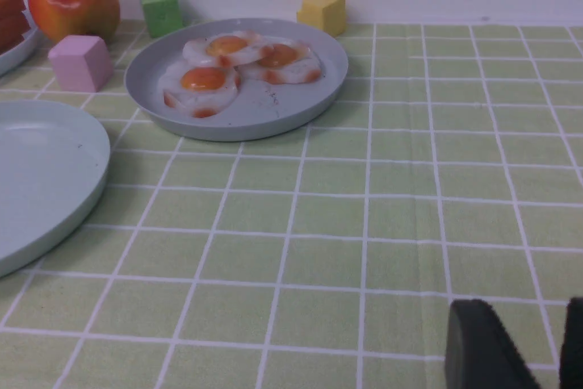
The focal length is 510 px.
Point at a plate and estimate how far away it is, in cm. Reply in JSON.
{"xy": [270, 109], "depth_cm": 41.4}
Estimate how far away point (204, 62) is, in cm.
45.4
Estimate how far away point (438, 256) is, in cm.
30.2
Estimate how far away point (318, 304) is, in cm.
28.1
